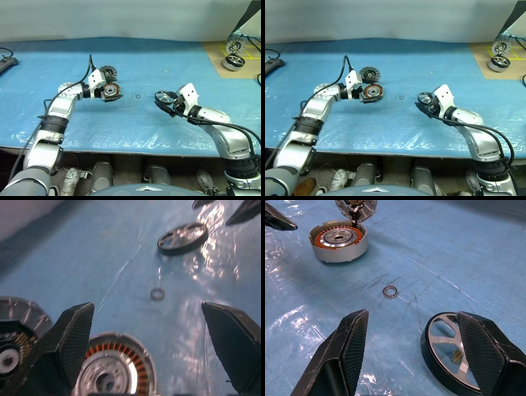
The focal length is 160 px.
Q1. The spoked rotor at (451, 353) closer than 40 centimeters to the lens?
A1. Yes.

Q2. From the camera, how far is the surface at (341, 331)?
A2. 7.4 centimeters.

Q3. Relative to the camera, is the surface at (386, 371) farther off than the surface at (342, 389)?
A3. Yes.

